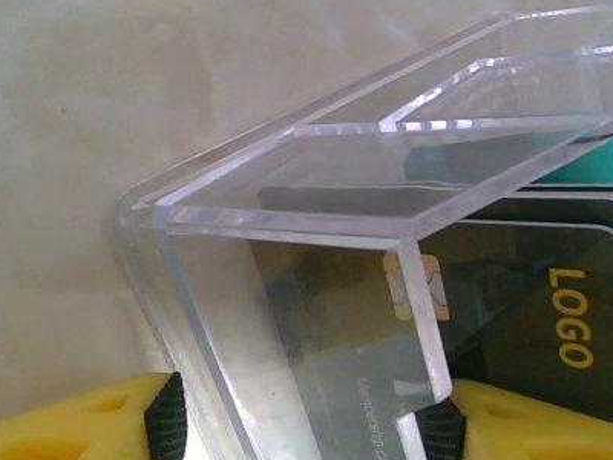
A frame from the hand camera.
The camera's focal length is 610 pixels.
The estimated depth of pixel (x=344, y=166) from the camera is 8.7 cm.
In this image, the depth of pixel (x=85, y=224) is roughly 8.9 cm.
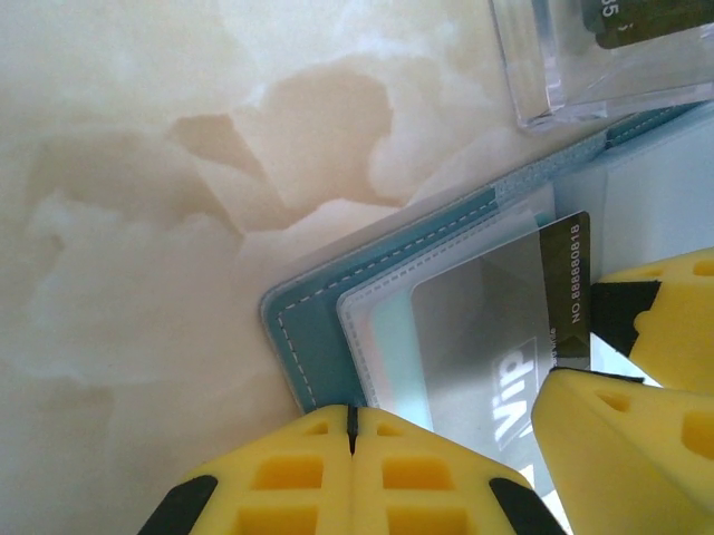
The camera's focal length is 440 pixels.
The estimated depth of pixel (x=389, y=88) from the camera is 8.3 cm.
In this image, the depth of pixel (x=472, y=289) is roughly 9.7 cm.
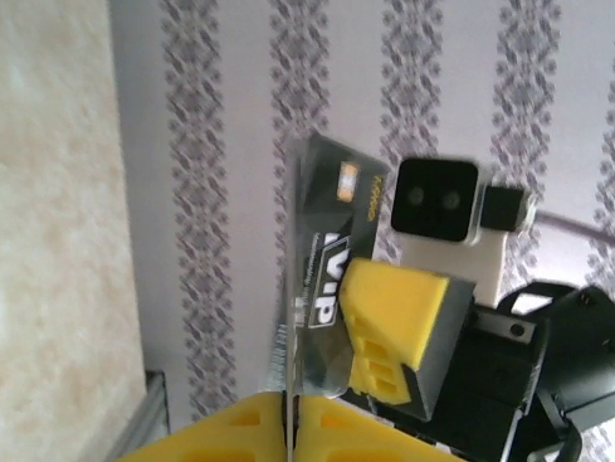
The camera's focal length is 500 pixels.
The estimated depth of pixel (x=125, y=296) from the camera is 57.0 cm.
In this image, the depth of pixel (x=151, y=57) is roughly 61.0 cm.
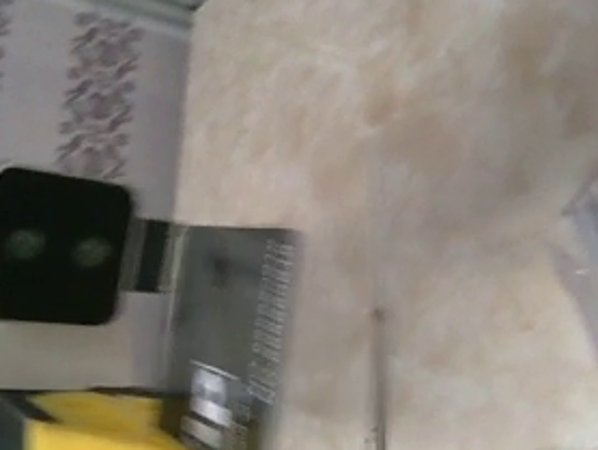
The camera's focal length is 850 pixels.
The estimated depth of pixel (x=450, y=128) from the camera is 47.8 cm.
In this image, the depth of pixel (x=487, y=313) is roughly 42.6 cm.
